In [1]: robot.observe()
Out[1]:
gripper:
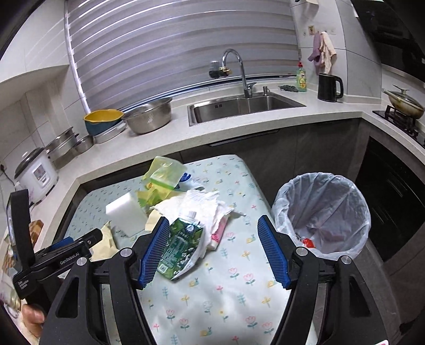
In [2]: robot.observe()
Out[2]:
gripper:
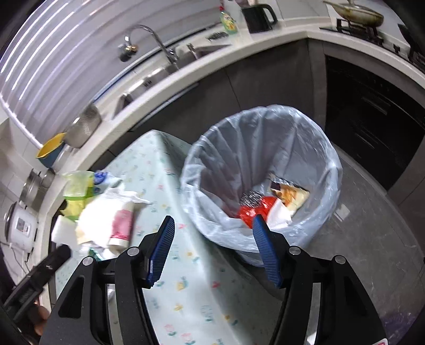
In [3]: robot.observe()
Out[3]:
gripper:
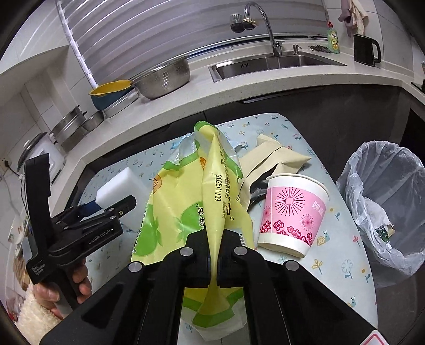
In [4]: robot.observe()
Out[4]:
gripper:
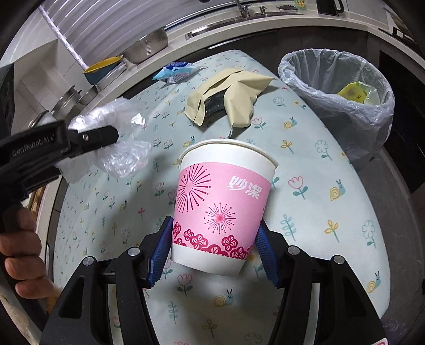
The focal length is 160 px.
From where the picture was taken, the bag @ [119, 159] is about 130 mm away.
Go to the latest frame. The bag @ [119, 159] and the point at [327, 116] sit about 275 mm from each other.
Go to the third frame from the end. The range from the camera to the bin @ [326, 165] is 197 mm.
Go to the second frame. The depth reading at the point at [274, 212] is 375 mm.
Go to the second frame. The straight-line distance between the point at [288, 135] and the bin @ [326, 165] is 127 mm.
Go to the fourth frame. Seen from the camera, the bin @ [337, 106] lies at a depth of 164 mm.
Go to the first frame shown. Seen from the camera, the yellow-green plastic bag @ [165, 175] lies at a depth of 330 mm.
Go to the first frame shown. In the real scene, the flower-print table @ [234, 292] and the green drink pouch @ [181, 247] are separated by 121 mm, point to point.
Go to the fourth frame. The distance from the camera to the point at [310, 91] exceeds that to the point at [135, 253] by 116 mm.
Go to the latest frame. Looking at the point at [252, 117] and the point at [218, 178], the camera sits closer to the point at [218, 178].
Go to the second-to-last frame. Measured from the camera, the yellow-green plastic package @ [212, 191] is 102 mm away.
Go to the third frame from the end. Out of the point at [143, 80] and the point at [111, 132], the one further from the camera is the point at [143, 80].
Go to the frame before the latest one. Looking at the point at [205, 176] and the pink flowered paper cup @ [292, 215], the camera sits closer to the point at [205, 176].
